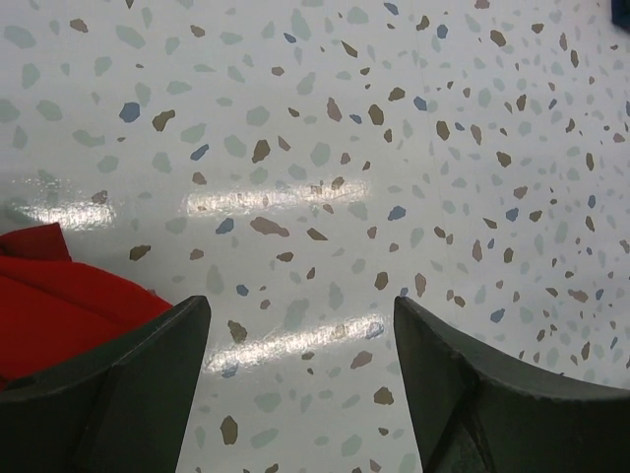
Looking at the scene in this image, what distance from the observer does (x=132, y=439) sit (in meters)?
0.086

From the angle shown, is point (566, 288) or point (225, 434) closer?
point (225, 434)

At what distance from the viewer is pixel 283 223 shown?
0.990 feet

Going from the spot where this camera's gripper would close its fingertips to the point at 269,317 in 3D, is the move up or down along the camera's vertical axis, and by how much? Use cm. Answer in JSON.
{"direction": "down", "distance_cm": 3.5}

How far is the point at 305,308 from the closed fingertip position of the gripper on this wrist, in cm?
15.8

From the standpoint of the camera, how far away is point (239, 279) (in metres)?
0.287

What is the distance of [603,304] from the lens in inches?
16.67

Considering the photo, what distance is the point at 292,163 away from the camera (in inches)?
12.11

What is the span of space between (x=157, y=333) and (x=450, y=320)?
301mm

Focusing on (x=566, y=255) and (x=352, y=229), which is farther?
(x=566, y=255)

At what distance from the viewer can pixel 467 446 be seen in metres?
0.078

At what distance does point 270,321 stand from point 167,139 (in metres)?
0.154

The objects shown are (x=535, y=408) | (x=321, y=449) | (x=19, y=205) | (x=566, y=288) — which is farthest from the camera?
(x=566, y=288)

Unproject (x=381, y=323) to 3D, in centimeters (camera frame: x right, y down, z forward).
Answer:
(5.1, 7.1, 32.6)

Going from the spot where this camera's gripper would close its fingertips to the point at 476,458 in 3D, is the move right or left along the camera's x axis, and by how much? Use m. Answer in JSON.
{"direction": "right", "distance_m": 0.038}

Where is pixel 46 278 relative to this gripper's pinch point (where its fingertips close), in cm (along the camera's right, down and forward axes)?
(-10.8, -0.8, 1.2)

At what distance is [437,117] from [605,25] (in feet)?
0.941

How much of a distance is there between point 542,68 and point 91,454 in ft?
1.641

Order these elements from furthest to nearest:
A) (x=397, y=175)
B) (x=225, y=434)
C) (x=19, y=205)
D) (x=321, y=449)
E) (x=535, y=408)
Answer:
1. (x=397, y=175)
2. (x=321, y=449)
3. (x=225, y=434)
4. (x=19, y=205)
5. (x=535, y=408)

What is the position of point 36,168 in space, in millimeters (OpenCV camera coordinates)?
(-185, -46, 246)

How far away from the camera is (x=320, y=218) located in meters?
0.313

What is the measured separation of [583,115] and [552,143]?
0.207 feet

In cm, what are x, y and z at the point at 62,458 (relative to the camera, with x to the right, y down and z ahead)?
(-4.3, 3.6, 6.3)

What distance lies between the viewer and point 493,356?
0.288 feet

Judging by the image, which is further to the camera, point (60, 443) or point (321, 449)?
point (321, 449)

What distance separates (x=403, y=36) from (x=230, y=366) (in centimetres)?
32.2

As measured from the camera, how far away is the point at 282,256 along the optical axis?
30.0cm
